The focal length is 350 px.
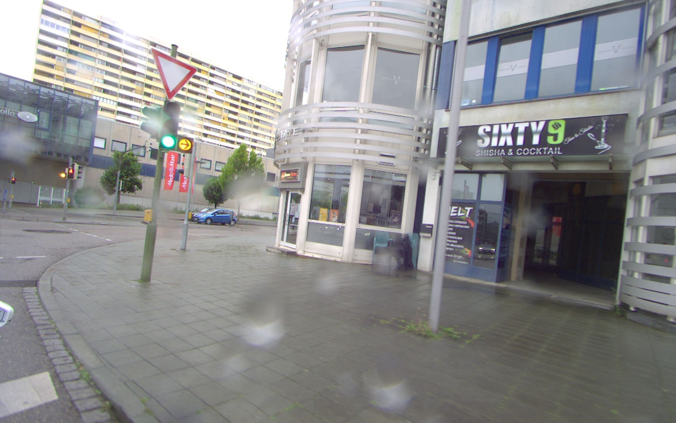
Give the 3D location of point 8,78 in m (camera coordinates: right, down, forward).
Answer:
(-32.80, -13.65, 34.48)

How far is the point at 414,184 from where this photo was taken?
1178 cm

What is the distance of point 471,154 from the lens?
10.1 metres

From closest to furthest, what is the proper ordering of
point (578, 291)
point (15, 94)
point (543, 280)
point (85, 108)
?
1. point (578, 291)
2. point (543, 280)
3. point (15, 94)
4. point (85, 108)

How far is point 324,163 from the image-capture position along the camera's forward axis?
12.2 metres

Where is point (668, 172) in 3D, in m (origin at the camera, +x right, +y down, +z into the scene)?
(6.00, -0.85, 6.34)

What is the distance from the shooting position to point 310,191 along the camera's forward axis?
40.2ft

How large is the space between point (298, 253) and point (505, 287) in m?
6.70

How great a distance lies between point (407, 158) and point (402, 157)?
16 centimetres

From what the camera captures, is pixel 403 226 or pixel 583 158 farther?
pixel 403 226

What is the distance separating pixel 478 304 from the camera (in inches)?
268

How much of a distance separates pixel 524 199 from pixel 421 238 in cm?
349

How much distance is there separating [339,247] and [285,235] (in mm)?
2643

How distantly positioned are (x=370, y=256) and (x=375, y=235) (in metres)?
0.70

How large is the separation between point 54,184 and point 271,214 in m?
31.4

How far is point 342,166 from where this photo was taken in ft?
38.7

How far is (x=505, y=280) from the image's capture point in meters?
10.4

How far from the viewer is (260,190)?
43.0 meters

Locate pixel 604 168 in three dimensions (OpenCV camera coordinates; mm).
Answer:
(6321, -1199, 8283)

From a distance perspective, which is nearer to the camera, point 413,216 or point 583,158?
point 583,158

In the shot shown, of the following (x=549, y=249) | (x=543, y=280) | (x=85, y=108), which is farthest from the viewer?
(x=85, y=108)

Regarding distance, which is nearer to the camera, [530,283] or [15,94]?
[530,283]

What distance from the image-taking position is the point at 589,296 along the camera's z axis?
9278 mm
